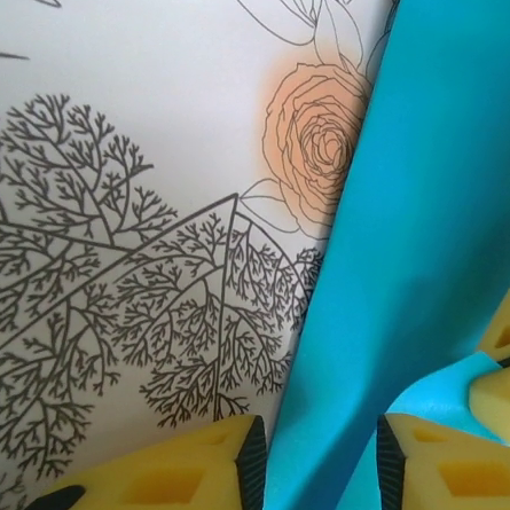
Q1. Check whether the end effector's approach axis comes within 2 inches of the creased teal-blue paper sheet at x=472, y=120.
A1. no

Q2. How far to go forward till I'm level with the creased teal-blue paper sheet at x=472, y=120, in inches? Digits only.
A2. 3

